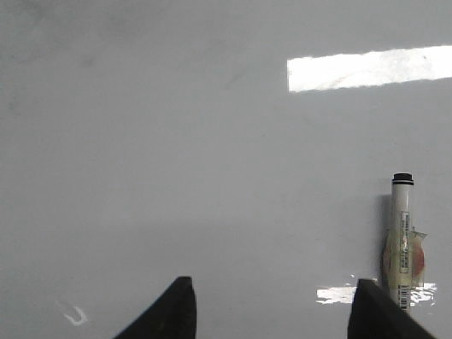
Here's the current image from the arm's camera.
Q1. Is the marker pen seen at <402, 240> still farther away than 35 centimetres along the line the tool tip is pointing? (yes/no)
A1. no

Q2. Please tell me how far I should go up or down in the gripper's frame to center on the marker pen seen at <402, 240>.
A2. 0.072 metres down

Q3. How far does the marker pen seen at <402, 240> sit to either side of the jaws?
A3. 0.096 metres to the right

